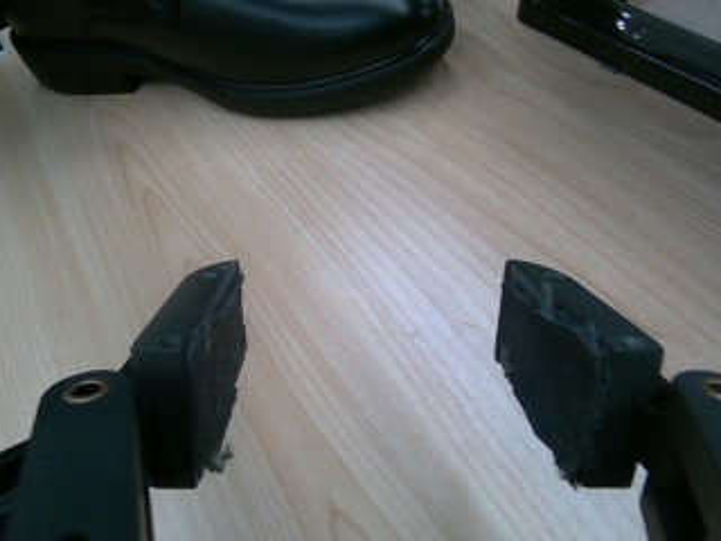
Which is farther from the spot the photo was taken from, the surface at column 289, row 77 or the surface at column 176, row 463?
surface at column 289, row 77
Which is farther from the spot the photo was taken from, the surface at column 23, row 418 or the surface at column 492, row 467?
surface at column 23, row 418
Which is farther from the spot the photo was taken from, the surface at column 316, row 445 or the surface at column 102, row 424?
surface at column 316, row 445
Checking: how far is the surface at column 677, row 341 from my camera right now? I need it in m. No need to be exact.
0.18
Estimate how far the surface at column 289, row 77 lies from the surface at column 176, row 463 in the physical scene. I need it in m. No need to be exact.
0.22
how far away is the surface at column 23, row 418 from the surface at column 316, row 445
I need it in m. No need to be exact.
0.13
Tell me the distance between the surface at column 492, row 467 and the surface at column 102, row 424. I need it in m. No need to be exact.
0.14
